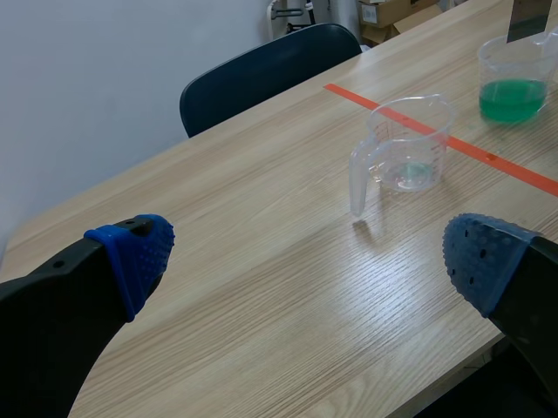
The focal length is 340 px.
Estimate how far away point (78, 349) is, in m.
0.075
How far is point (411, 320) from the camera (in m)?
0.303
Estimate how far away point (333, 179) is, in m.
0.472
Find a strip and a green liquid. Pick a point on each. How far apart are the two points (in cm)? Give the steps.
Strip: at (491, 158), depth ~ 41.4 cm
Green liquid: at (508, 100), depth ~ 43.3 cm
Gap in the image plane ~ 8.6 cm
Depth gap = 43.3 - 41.4 = 1.9 cm
Distance = sqrt(gap in the image plane**2 + depth gap**2) = sqrt(8.6**2 + 1.9**2) = 8.8 cm
